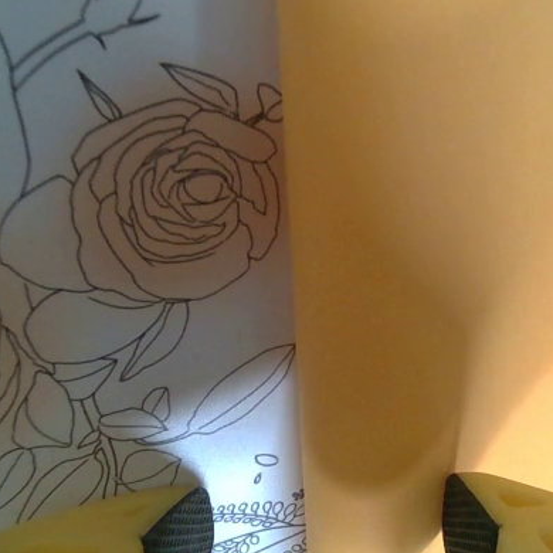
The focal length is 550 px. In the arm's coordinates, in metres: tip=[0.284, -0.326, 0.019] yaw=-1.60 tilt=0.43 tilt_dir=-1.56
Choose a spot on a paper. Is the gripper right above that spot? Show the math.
Paper: at (73, 284)
Going straight down, the gripper lands at: (309, 481)
Error right in the image ≈ -0.031 m
Error up in the image ≈ 0.044 m
Image right, in the arm's axes = (cos(yaw), sin(yaw)) = (cos(-1.60), sin(-1.60)) = (-0.029, -1.000)
Image up, in the arm's axes = (-sin(yaw), cos(yaw)) = (1.000, -0.029)
Move = error right × image right + error up × image up = -0.031 × (-0.029, -1.000) + 0.044 × (1.000, -0.029) = (0.045, 0.030) m
Target = tip + move = (0.284, -0.326) + (0.045, 0.030) = (0.329, -0.296) m
Length of the move = √(0.045² + 0.030²) = 0.054 m
Lined up (within 0.02 m)? 0.054 ≥ 0.02, so no
